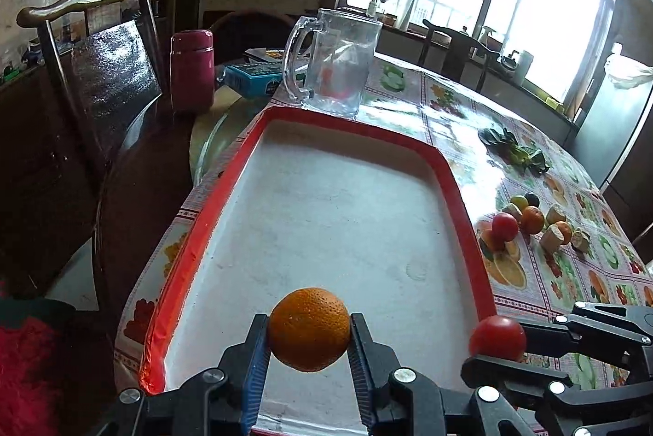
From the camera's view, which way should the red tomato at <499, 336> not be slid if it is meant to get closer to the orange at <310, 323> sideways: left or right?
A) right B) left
A
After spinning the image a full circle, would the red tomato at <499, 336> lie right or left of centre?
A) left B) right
B
